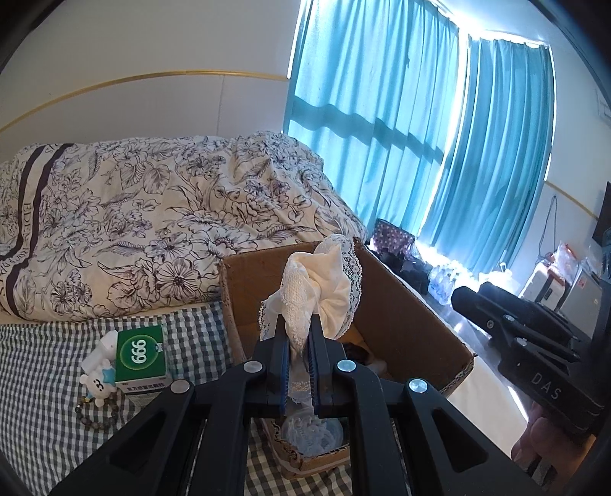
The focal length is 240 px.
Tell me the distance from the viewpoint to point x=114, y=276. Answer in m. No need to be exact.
Approx. 0.35 m.
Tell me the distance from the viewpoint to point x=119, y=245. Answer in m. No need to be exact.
Approx. 0.39 m.
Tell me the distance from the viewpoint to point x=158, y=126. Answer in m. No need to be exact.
Approx. 0.82 m.
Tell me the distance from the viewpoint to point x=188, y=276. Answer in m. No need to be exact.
Approx. 0.41 m.
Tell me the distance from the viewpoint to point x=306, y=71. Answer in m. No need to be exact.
Approx. 0.98 m.
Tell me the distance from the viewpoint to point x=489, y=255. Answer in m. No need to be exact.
Approx. 1.49 m.
